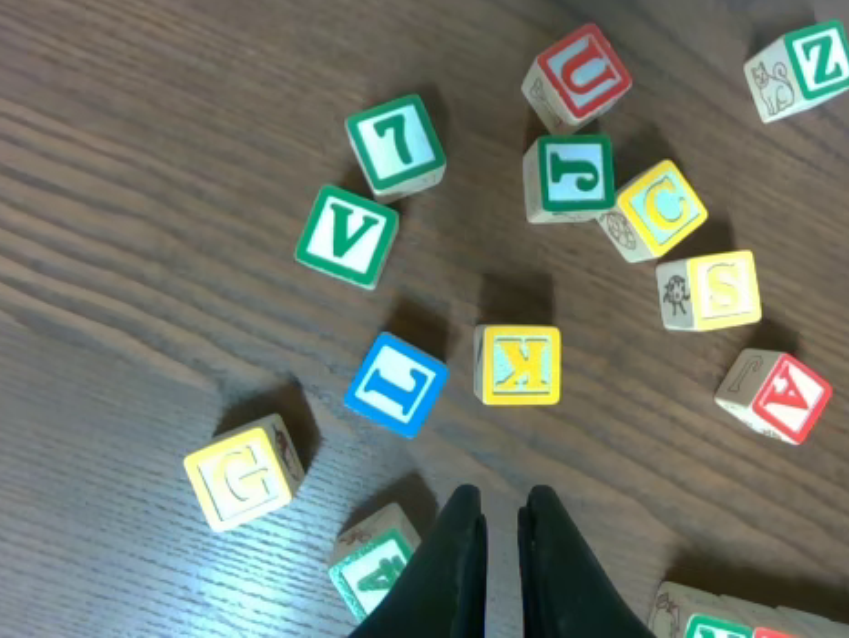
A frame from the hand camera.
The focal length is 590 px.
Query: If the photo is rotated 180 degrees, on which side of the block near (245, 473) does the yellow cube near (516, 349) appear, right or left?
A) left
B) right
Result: A
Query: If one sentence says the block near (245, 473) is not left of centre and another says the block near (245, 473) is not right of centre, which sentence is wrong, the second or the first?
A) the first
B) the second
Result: A
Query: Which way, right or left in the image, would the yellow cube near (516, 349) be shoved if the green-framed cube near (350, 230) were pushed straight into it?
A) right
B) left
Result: A
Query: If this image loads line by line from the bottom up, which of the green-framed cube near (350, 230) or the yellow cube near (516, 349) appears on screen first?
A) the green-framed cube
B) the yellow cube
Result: B
